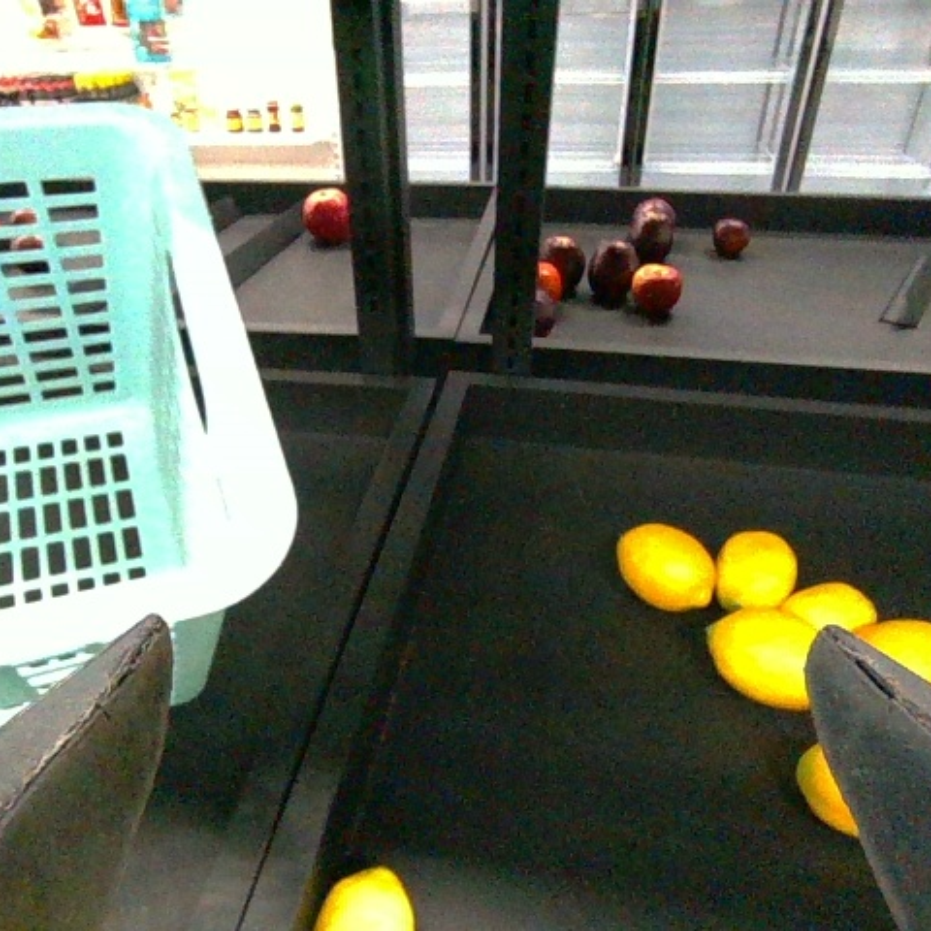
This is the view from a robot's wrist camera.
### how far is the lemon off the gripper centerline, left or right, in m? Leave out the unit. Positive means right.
-0.042

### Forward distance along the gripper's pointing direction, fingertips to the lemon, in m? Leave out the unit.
0.173

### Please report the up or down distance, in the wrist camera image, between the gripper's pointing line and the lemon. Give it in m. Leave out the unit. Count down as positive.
0.348

